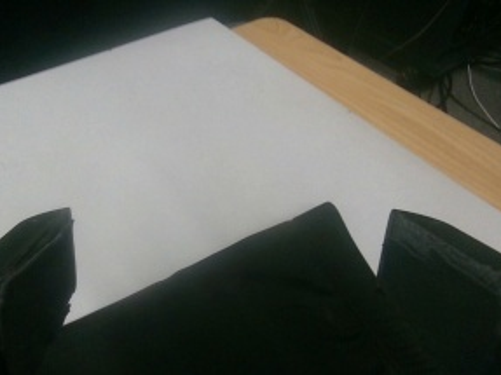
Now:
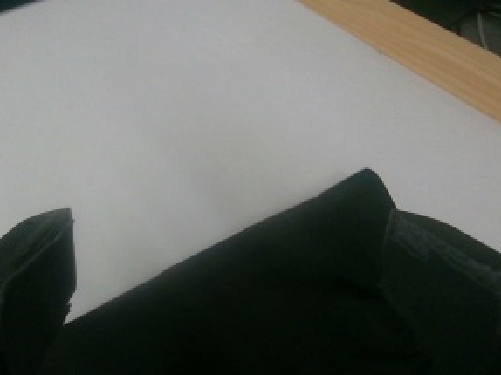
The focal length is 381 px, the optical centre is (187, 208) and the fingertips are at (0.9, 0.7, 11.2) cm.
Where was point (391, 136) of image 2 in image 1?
[352, 177]
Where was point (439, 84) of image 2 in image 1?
[398, 137]
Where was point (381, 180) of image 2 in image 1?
[337, 210]
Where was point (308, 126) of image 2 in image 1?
[286, 166]
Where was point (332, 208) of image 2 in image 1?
[304, 229]
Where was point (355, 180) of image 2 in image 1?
[319, 210]
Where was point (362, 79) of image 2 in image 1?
[333, 131]
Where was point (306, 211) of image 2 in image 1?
[283, 230]
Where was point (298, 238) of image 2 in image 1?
[274, 250]
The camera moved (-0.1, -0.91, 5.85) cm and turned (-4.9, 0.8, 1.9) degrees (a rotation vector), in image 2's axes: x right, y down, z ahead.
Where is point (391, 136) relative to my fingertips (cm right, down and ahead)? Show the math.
In image 1: (352, 177)
Lens distortion: small
Without the rotation = (352, 177) rotated by (4.9, -0.8, -1.9) degrees = (346, 139)
Shift in x = 346 - 391 = -45 px
Pixels from centre = 346 - 187 = 159 px
Depth = (focal length * move right - pixels from centre * move ahead) / shift = (381 * (-0.1) - 159 * 5.85) / (-45) = (-38.1 - 930.15) / (-45) = -968.25 / (-45) = 21.5 cm
Right of the camera = (x - centre x) * depth / focal length = (391 - 187) * 21.5 / 381 = 11.5 cm
Down from the camera = (y - centre y) * depth / focal length = (136 - 208) * 21.5 / 381 = -4.1 cm
From the fingertips = (right, down, depth) - fingertips = (11.5, -4.1, 21.5) - (0.9, 0.7, 11.2) = (10.6, -4.8, 10.3) cm
If I closed now, would that point be between the fingertips? no
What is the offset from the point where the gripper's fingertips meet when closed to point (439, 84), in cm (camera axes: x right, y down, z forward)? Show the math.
In image 1: (398, 137)
Lens distortion: small
Without the rotation = (398, 137) rotated by (4.9, -0.8, -1.9) degrees = (392, 96)
Shift in x = 392 - 439 = -47 px
Pixels from centre = 392 - 187 = 205 px
Depth = (focal length * move right - pixels from centre * move ahead) / shift = (381 * (-0.1) - 205 * 5.85) / (-47) = (-38.1 - 1199.25) / (-47) = -1237.35 / (-47) = 26.3 cm
Right of the camera: about 17.5 cm
Down from the camera: about -8.7 cm
From the fingertips = (right, down, depth) - fingertips = (17.5, -8.7, 26.3) - (0.9, 0.7, 11.2) = (16.6, -9.4, 15.1) cm
If I closed now, would that point be between the fingertips? no
